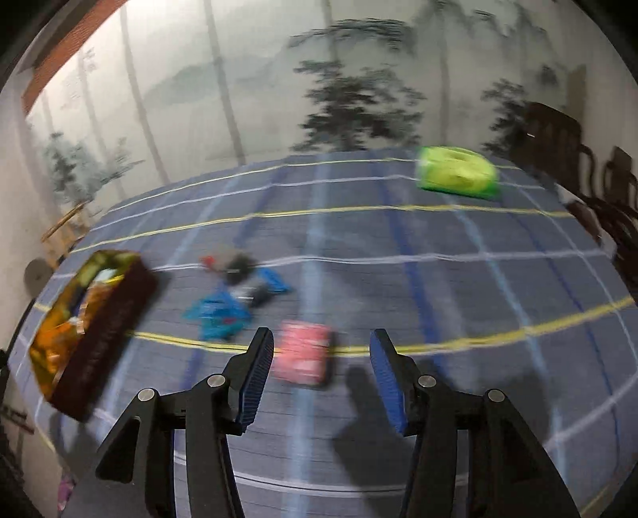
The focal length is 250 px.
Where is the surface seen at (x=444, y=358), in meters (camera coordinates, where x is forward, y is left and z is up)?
(0.168, -0.099, -0.071)

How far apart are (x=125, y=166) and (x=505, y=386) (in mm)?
1802

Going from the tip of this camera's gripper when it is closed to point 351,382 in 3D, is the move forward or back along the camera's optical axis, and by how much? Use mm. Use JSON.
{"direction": "forward", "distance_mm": 39}

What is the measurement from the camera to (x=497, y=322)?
7.08 inches

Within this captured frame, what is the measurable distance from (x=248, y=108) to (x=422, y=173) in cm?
91.0

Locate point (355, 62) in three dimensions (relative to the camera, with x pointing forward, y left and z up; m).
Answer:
(0.720, -0.140, 0.839)

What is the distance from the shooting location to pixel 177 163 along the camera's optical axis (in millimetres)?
1062

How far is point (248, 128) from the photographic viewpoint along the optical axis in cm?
95.1

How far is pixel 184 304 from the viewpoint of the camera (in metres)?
0.248

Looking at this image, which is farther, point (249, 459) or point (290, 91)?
point (290, 91)

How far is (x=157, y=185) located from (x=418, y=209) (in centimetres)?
143.4

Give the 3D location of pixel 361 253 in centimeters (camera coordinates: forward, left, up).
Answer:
(27.2, -4.6, 1.9)

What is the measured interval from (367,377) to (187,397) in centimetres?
13.5

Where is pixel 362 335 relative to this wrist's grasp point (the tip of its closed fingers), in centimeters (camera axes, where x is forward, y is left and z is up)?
(6.8, -3.4, -1.8)

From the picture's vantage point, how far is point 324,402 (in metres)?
0.160

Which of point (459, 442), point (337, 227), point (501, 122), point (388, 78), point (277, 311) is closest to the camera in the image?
point (459, 442)

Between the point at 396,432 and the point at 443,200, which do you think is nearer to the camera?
the point at 396,432

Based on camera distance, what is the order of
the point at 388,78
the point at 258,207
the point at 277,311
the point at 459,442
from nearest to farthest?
the point at 459,442 → the point at 277,311 → the point at 258,207 → the point at 388,78

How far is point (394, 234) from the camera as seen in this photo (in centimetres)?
28.8

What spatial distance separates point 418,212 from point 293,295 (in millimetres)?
211

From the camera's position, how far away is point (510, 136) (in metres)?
0.859

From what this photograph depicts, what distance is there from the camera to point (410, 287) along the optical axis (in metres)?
0.227

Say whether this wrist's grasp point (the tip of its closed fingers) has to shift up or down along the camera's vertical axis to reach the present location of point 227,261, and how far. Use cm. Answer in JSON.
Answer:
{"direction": "up", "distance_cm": 4.6}

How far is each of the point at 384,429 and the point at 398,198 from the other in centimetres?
31.4

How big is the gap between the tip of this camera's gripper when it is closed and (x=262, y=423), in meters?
0.090

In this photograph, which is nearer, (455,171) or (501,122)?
(455,171)

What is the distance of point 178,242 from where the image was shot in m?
0.348
